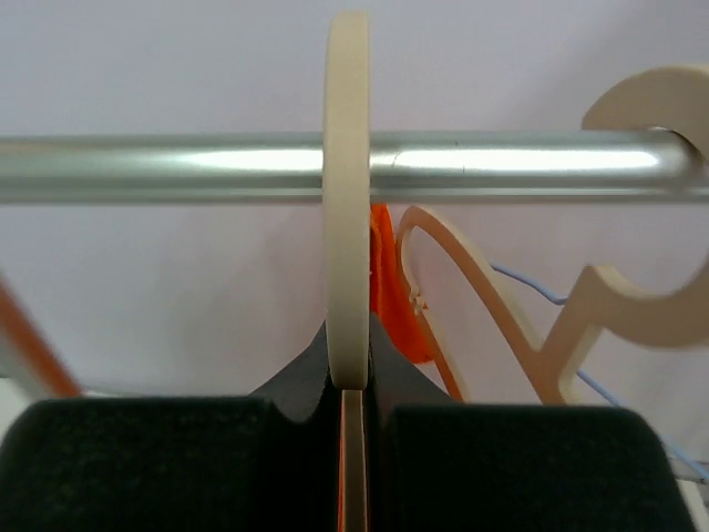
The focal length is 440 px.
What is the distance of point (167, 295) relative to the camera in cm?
53.8

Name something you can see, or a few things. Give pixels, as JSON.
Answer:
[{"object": "shirt", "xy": [388, 283]}]

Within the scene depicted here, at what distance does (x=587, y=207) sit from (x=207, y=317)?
44.7cm

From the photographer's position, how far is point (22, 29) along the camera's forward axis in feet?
1.161

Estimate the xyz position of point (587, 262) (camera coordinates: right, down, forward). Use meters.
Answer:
(0.217, -0.006, 0.409)

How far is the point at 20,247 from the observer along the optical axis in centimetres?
53.4

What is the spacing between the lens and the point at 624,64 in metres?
0.302

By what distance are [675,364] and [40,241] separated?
2.473ft

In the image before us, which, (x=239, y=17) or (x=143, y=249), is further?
(x=143, y=249)

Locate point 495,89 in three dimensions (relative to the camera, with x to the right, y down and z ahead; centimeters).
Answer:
(10.3, -13.6, 32.5)

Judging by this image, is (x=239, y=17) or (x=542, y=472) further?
(x=239, y=17)

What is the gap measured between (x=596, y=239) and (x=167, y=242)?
0.438 metres

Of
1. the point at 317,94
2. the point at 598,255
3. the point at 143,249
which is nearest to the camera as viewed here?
the point at 317,94

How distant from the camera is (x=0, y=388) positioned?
725 mm

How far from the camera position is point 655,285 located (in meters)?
0.414

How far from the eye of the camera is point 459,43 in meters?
0.310

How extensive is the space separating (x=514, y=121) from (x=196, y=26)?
0.257 metres

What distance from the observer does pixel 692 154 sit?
0.098 meters
